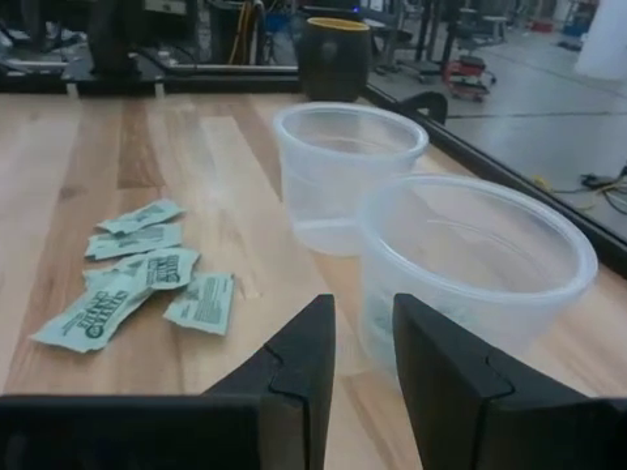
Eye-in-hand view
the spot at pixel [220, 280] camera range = 282 millimetres
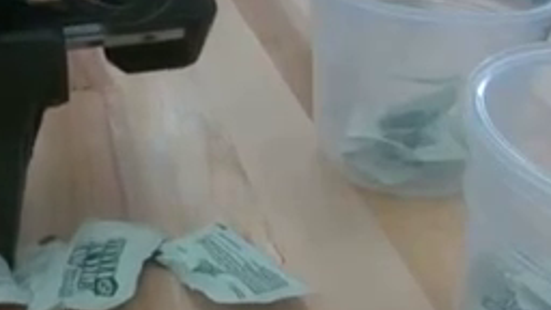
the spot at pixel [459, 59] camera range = 260 millimetres
